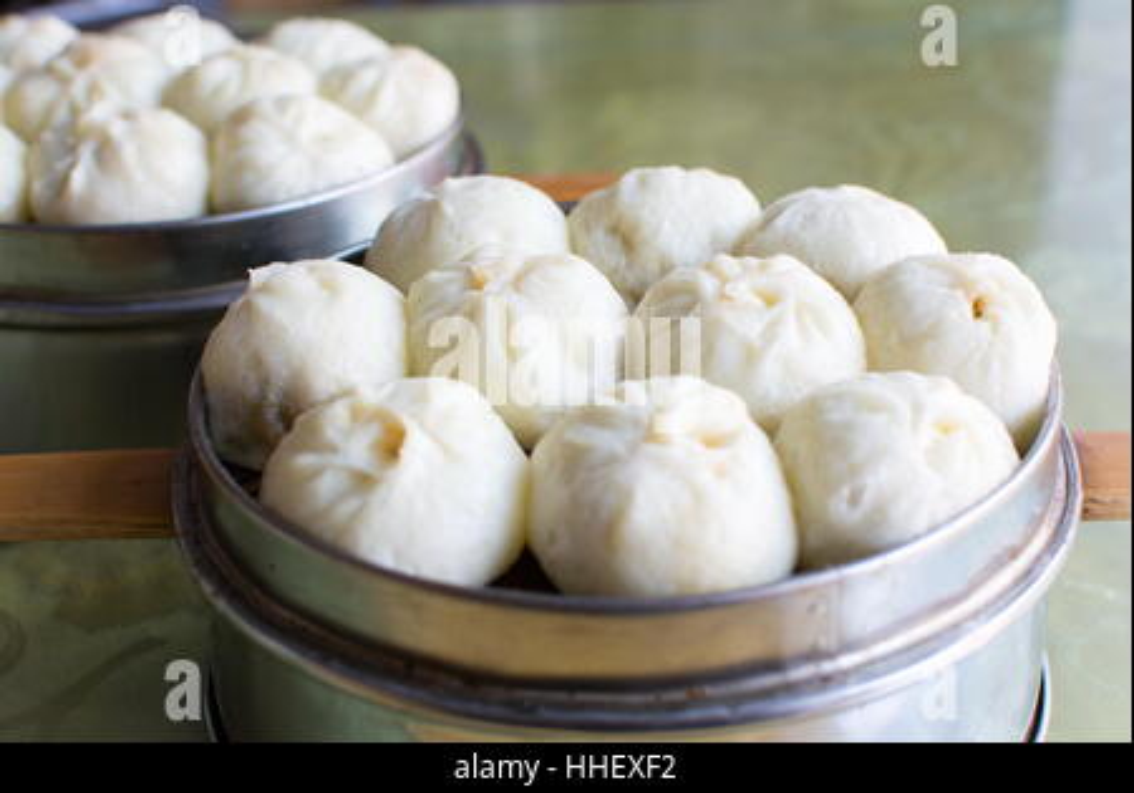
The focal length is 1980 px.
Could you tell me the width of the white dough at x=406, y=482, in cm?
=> roughly 6.1cm
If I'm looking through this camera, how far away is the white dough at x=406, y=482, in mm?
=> It's about 468mm away.
